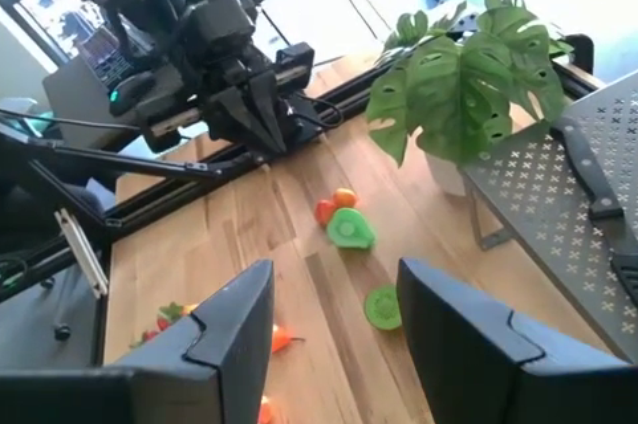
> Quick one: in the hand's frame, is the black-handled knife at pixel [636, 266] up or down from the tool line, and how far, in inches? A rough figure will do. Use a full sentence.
For the arm to point straight at the black-handled knife at pixel [636, 266], its up/down shift in the tool frame is 3in down.
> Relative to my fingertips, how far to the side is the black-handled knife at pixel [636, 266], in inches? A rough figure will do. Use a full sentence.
The left-right offset of the black-handled knife at pixel [636, 266] with respect to the end effector is 8in to the right.
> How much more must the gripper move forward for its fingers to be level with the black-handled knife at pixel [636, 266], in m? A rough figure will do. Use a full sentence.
In the pointing direction, the distance still to close between the jaws and the black-handled knife at pixel [636, 266] is 0.14m.
